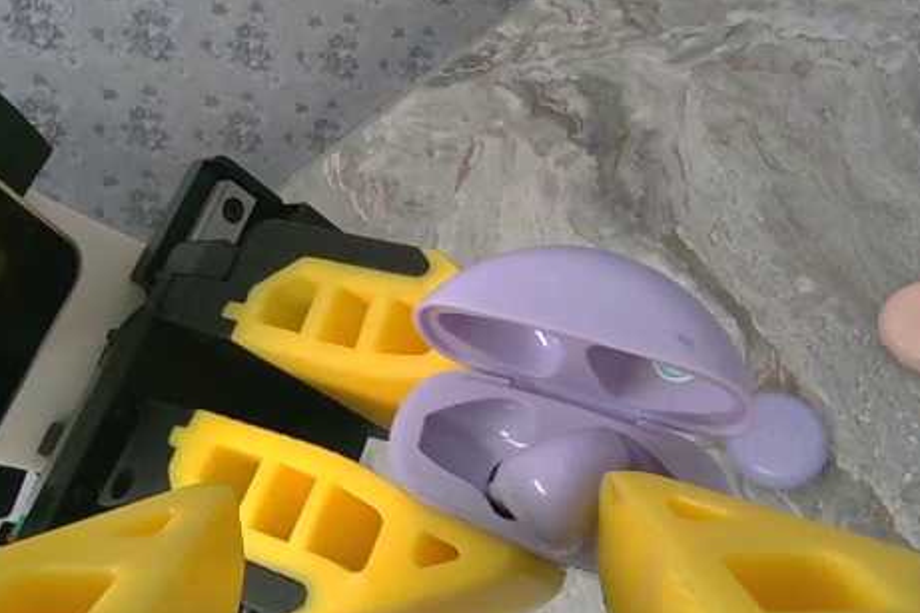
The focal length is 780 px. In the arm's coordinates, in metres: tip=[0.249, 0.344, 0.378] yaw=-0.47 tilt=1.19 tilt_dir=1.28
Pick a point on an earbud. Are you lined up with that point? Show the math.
Earbud: at (547, 486)
Where the gripper would land if lowered vertically: (492, 568)
Error right in the picture ≈ 0.013 m
Error up in the picture ≈ 0.005 m
Picture right, in the arm's axes = (cos(yaw), sin(yaw)) = (cos(-0.47), sin(-0.47)) = (0.892, -0.453)
Picture up, in the arm's axes = (-sin(yaw), cos(yaw)) = (0.453, 0.892)
Move = error right × picture right + error up × picture up = 0.013 × (0.892, -0.453) + 0.005 × (0.453, 0.892) = (0.014, -0.001) m
Goal = tip + move = (0.249, 0.344) + (0.014, -0.001) = (0.263, 0.343) m
Distance to move = √(0.014² + (-0.001)²) = 0.014 m
Lined up (within 0.02 m)? 0.014 < 0.02, so yes
